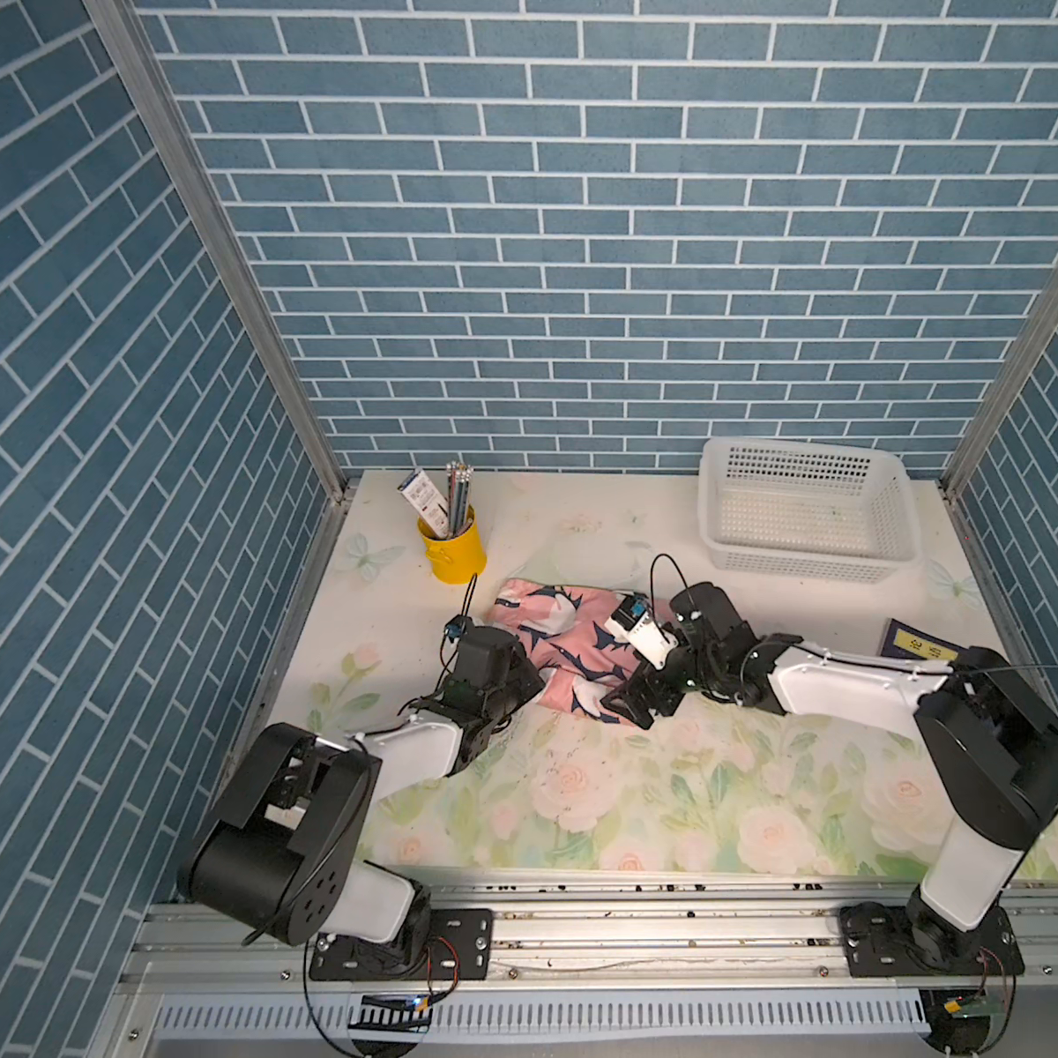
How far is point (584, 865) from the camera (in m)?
0.810
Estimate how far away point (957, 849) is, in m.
0.574
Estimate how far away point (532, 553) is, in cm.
112.4
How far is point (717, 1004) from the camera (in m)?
0.718
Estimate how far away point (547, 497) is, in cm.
120.7
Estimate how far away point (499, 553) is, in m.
1.126
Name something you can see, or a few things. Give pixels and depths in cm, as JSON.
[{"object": "white slotted cable duct", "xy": [274, 1017], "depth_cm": 71.0}, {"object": "aluminium mounting rail frame", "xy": [606, 935], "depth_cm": 76.6}, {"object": "white paper card in cup", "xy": [415, 487], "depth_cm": 98.4}, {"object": "yellow pen cup", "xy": [459, 558], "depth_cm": 103.1}, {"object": "white plastic mesh basket", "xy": [793, 510], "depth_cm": 119.0}, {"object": "pens in cup", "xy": [458, 477], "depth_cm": 99.7}]
